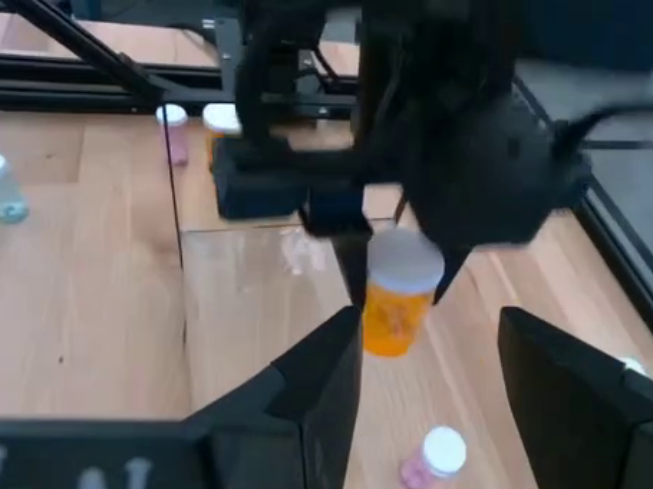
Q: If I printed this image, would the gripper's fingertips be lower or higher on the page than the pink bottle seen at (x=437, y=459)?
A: higher
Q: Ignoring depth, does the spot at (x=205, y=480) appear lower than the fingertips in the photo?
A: yes
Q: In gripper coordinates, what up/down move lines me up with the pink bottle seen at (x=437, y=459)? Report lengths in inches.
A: 5.9 in down
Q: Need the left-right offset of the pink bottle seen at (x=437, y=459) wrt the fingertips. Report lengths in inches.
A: 0.8 in right
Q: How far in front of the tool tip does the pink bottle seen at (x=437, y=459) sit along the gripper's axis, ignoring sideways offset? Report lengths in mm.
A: 115 mm
